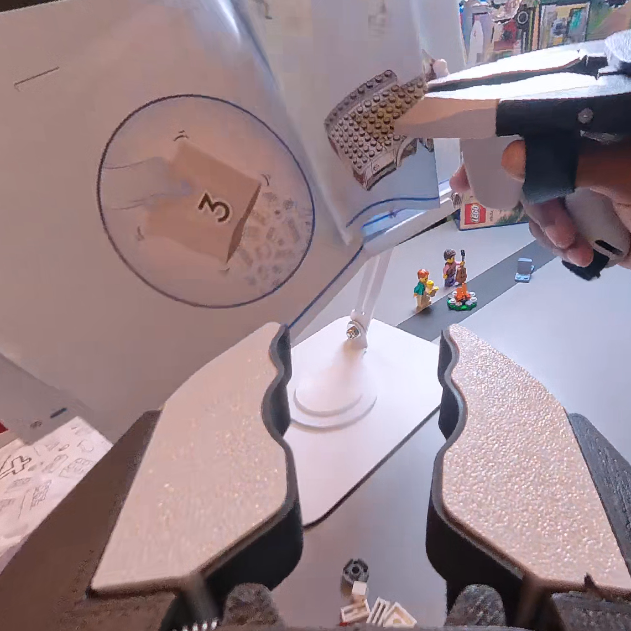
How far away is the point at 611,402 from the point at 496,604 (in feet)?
1.161

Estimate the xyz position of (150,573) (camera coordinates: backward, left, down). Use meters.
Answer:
(-0.062, 0.023, 0.037)

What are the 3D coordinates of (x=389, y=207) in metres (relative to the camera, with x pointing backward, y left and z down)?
(-0.265, -0.045, -0.061)

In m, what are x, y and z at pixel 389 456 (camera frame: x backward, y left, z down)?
(-0.330, -0.059, 0.110)

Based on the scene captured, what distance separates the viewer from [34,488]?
304mm

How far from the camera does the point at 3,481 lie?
1.065ft

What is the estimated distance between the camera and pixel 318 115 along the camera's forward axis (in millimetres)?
228

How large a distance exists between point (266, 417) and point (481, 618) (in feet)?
0.176

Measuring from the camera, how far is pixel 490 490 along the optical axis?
0.070 meters

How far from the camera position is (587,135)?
0.628 feet

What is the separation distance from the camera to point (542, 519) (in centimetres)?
6.4

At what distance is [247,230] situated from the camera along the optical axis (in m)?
0.206

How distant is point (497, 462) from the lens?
0.075 m

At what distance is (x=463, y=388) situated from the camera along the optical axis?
9.4 cm
